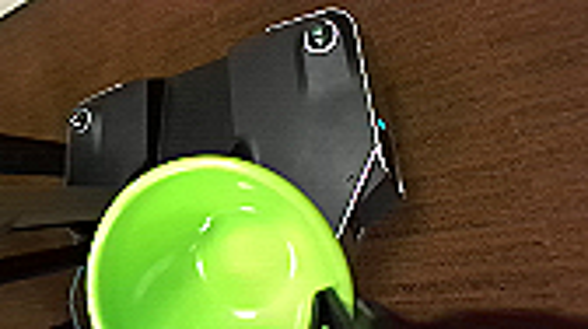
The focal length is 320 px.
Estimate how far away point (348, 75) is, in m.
0.470
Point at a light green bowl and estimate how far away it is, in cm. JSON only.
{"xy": [218, 250], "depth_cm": 17.4}
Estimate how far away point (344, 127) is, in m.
0.458
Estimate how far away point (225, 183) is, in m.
0.162
